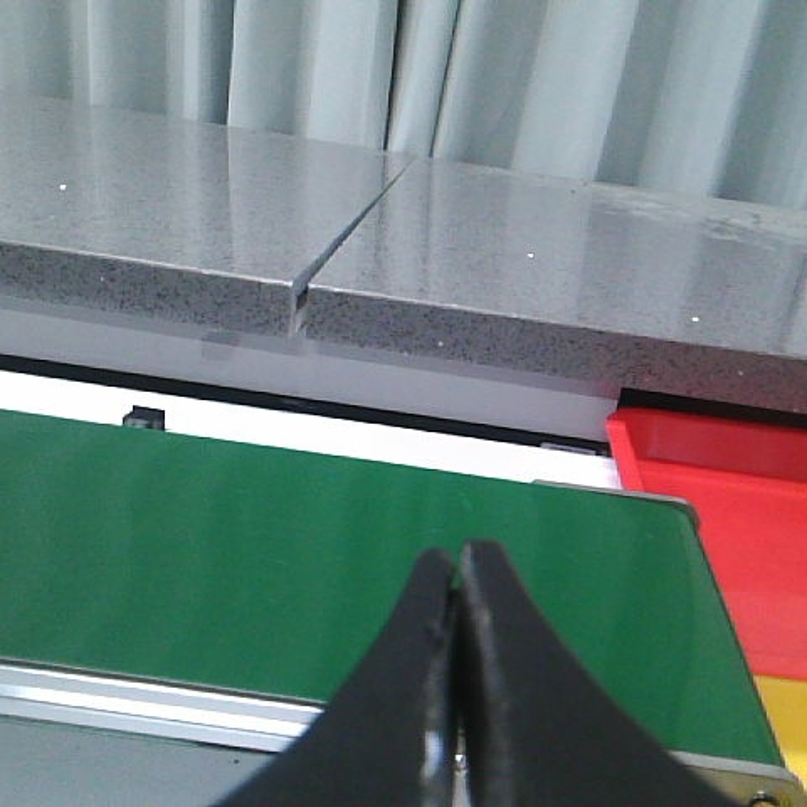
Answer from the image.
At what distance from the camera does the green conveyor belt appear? 0.306 m.
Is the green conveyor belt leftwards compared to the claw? Yes.
